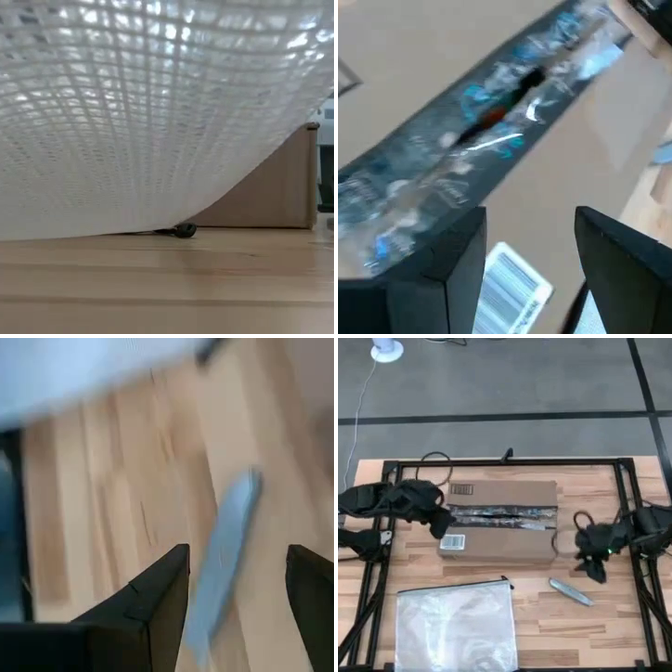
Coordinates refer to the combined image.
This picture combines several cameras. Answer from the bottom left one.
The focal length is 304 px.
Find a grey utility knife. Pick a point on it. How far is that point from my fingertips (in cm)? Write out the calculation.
Where the fingertips would meet: pixel (240, 558), depth ≈ 10.9 cm
Grey utility knife: pixel (225, 547), depth ≈ 25.7 cm
Forward = object depth - fingertip depth = 25.7 - 10.9 = 14.8 cm
Right of the fingertips ≈ 0.2 cm
Down from the fingertips ≈ 1.6 cm
Straight-line distance = √(forward² + right² + down²) = √(14.8² + 0.2² + 1.6²) = 14.9 cm
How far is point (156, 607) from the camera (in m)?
0.06
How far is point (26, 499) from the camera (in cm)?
35.2
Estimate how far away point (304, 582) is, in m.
0.09
